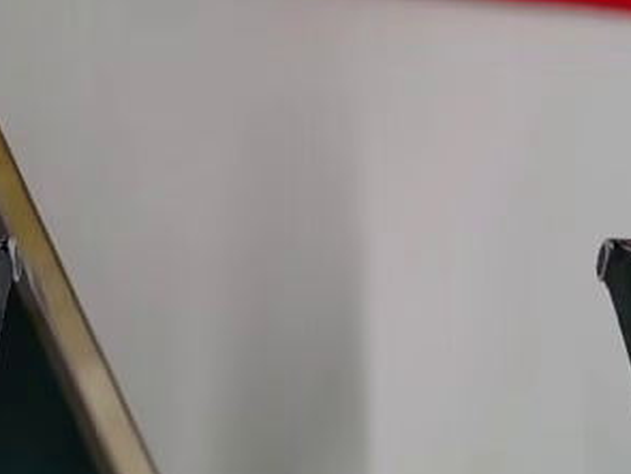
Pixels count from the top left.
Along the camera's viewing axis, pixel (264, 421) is 13.8cm out.
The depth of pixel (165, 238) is 14.2cm.
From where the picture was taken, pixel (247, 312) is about 14.2cm away.
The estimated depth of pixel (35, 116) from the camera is 14.2cm.
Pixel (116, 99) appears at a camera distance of 14.7cm.
